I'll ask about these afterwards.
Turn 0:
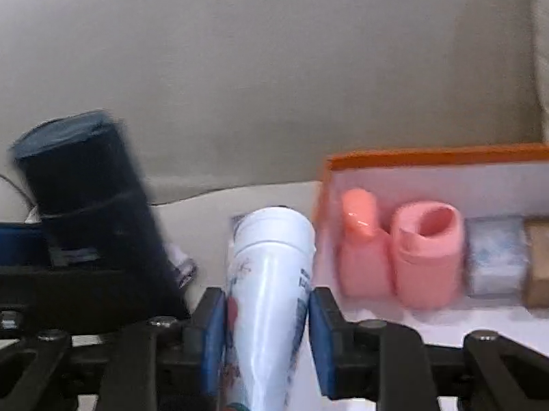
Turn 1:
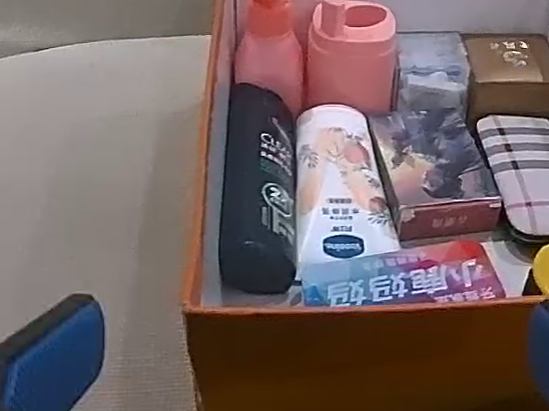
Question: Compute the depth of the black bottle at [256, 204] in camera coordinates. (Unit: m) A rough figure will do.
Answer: The camera is 0.35 metres from the black bottle at [256, 204].

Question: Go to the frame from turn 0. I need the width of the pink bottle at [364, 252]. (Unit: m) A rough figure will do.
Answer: It's about 0.04 metres across.

